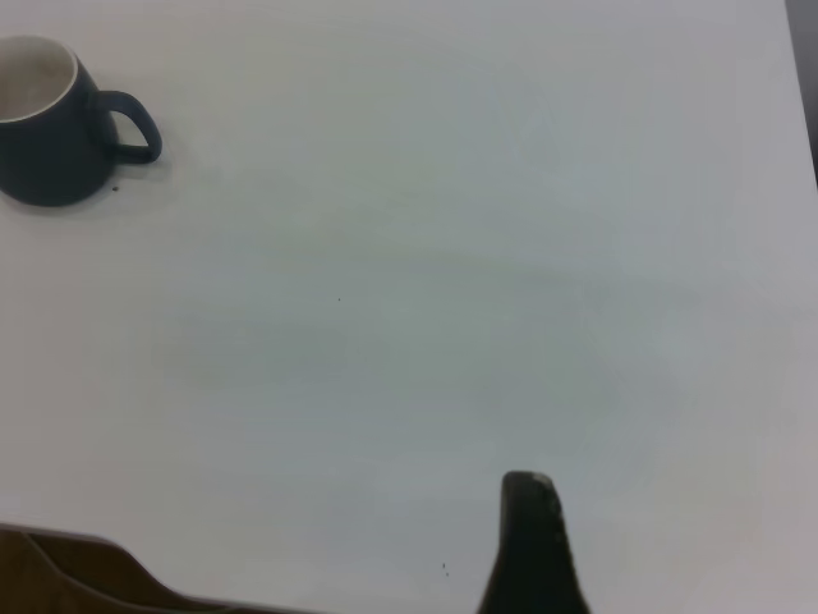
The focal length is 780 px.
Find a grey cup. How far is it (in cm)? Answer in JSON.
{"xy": [45, 122], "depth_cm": 49.4}
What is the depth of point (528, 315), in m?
0.53
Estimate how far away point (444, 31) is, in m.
0.66
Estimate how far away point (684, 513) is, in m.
0.46
